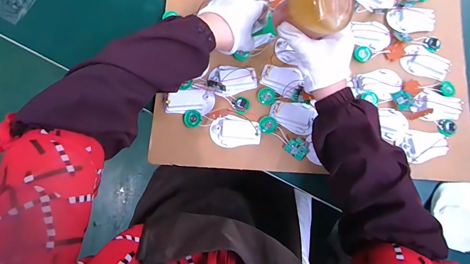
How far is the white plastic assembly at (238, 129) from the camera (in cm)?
45.7
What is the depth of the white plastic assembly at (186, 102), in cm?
46.1
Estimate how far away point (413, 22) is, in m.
0.496
